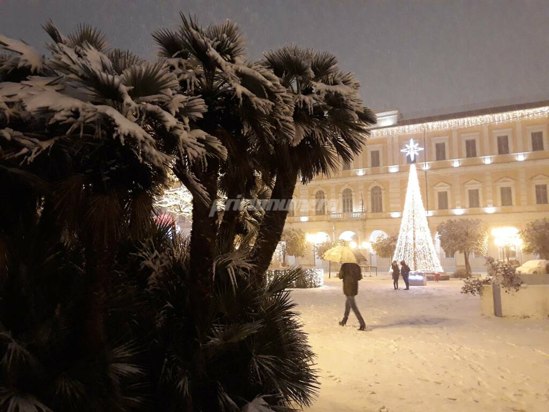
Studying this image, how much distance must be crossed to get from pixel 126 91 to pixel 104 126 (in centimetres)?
28

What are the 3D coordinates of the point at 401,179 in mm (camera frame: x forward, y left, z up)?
(38719, -10880, 2222)

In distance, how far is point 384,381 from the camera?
17.4ft

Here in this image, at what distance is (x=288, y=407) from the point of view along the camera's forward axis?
12.4 ft

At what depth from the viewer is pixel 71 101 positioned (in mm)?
2688

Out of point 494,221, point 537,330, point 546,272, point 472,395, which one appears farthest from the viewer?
point 494,221

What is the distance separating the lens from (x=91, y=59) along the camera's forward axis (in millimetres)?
2877

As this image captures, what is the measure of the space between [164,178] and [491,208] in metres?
36.8

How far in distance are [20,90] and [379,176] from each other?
3853 cm

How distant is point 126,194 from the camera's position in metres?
3.28

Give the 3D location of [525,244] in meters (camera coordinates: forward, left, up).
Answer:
(28.89, -15.98, -2.44)

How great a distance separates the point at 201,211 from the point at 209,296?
2.38 feet

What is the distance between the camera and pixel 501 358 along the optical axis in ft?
21.0

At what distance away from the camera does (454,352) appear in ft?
22.4

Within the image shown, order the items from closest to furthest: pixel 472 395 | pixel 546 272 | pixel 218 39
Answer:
pixel 218 39 → pixel 472 395 → pixel 546 272

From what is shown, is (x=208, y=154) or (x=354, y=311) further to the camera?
(x=354, y=311)

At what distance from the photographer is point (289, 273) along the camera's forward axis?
4.30m

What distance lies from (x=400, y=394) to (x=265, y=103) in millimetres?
3354

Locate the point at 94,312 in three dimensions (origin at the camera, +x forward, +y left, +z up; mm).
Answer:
(3184, 1267, -748)

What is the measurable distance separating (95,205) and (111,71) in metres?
0.89

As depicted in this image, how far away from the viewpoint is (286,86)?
4793 millimetres

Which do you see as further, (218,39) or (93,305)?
(218,39)
